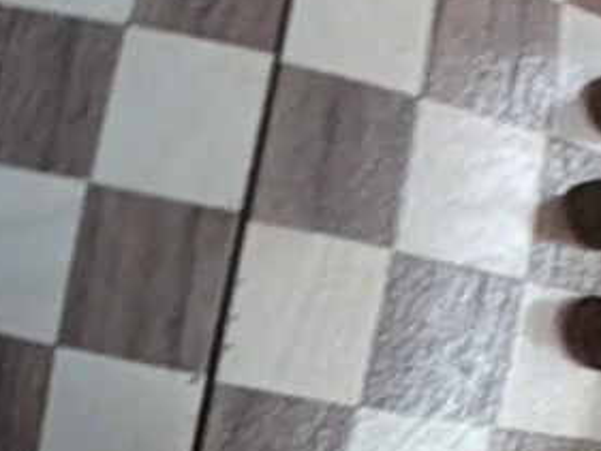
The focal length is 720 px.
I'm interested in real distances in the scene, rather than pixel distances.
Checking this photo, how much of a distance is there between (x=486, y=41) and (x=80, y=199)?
87 millimetres

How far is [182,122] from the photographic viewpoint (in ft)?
0.428

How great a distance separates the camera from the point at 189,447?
12.8cm

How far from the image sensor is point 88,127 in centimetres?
12.7

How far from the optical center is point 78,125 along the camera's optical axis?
12.7cm

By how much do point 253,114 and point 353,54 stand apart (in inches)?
0.91

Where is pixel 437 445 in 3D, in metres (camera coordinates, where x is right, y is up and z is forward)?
(0.028, -0.044, 0.138)

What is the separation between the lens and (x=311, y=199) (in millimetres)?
134

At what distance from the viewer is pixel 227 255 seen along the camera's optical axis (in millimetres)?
131

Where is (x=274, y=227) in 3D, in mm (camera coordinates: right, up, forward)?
(-5, 0, 133)

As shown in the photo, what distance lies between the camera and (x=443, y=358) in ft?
0.454

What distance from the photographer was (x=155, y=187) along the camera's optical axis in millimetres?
129

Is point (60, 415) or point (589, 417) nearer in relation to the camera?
point (60, 415)

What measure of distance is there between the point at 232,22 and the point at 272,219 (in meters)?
0.038

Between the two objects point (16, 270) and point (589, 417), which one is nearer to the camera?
point (16, 270)

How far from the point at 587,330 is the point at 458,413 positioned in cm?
3.1

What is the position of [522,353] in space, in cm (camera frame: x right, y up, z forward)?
(4.6, -2.6, 14.2)

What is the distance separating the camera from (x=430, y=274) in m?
0.138

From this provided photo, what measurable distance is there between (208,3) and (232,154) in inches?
1.17
